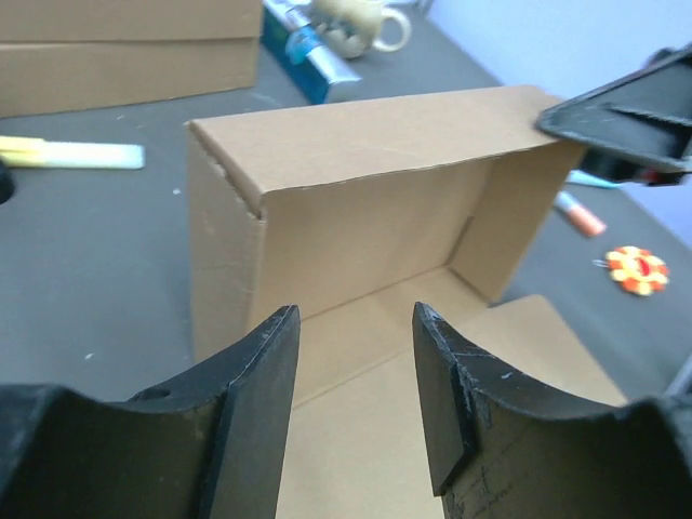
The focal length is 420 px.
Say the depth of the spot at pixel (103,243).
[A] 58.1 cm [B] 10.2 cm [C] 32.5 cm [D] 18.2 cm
[C] 32.5 cm
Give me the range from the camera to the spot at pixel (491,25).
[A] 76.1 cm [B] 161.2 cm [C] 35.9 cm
[A] 76.1 cm
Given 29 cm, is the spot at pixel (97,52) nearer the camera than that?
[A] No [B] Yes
[A] No
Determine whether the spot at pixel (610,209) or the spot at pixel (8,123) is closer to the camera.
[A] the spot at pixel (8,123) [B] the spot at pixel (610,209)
[A] the spot at pixel (8,123)
